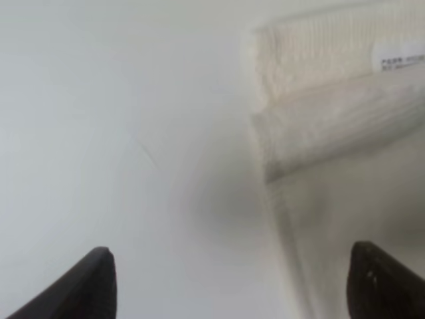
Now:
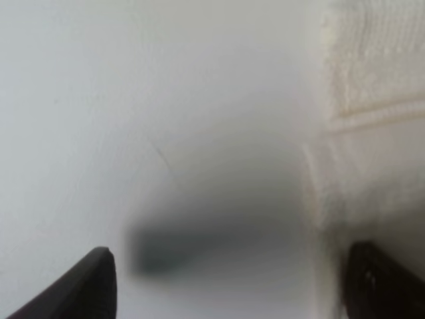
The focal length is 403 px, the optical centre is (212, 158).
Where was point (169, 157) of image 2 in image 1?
[152, 153]
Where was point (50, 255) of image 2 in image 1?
[66, 245]
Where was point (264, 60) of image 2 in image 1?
[213, 73]
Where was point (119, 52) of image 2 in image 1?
[109, 78]
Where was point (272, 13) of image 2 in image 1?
[214, 40]
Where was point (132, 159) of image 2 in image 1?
[125, 157]
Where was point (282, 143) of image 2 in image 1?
[234, 132]
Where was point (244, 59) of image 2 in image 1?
[198, 74]
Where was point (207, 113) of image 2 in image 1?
[177, 116]
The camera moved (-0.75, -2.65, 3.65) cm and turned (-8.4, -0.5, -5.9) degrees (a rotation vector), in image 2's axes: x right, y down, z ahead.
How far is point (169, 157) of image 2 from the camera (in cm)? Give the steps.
Match in image 1: (152, 153)
Lens distortion: small
Without the rotation = (152, 153) rotated by (8.4, 0.5, 5.9) degrees = (159, 87)
Parallax in y = 87 − 157 = -70 px
Pixels from centre = 87 − 158 = -71 px
Depth = (focal length × move down − pixels from centre × move ahead) ÷ parallax = (403 × (-2.65) − (-71) × 3.65) ÷ (-70) = (-1067.95 − (-259.15)) ÷ (-70) = -808.8 ÷ (-70) = 11.6 cm
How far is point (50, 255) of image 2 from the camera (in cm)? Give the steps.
Match in image 1: (66, 245)
Lens distortion: small
Without the rotation = (66, 245) rotated by (8.4, 0.5, 5.9) degrees = (68, 170)
Parallax in y = 170 − 255 = -85 px
Pixels from centre = 170 − 158 = 12 px
Depth = (focal length × move down − pixels from centre × move ahead) ÷ parallax = (403 × (-2.65) − 12 × 3.65) ÷ (-85) = (-1067.95 − 43.8) ÷ (-85) = -1111.75 ÷ (-85) = 13.1 cm
